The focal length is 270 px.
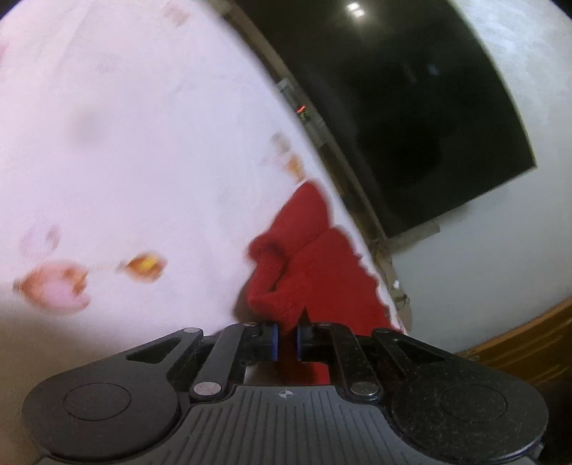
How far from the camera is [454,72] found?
0.597 metres

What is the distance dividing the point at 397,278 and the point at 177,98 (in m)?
1.260

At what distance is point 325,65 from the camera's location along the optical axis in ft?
2.353

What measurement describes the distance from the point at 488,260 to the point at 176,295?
142.2 centimetres

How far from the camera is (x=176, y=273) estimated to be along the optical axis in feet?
0.337

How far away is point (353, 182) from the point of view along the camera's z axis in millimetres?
866

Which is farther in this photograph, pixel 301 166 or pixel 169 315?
pixel 301 166

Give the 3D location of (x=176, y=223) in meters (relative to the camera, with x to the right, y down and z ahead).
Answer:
(-0.048, -0.009, 0.113)

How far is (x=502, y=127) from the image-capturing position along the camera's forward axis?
0.615m

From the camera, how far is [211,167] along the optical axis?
0.504ft

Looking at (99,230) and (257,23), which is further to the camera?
(257,23)

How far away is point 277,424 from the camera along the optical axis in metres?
0.048

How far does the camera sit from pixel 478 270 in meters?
1.094

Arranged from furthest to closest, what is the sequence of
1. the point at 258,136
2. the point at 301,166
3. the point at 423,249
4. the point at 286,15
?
the point at 423,249 → the point at 286,15 → the point at 301,166 → the point at 258,136

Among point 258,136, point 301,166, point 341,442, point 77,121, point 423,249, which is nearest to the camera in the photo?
point 341,442

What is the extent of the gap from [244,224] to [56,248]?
0.111 metres

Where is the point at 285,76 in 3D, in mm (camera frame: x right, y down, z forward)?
(-1, -553, 768)

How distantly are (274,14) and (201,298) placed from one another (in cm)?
97.5

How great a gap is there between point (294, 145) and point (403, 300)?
3.431 ft

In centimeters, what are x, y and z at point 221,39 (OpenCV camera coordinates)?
(-8.5, -27.3, 27.4)

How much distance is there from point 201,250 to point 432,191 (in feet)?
2.882

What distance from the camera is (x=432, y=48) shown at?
584 millimetres
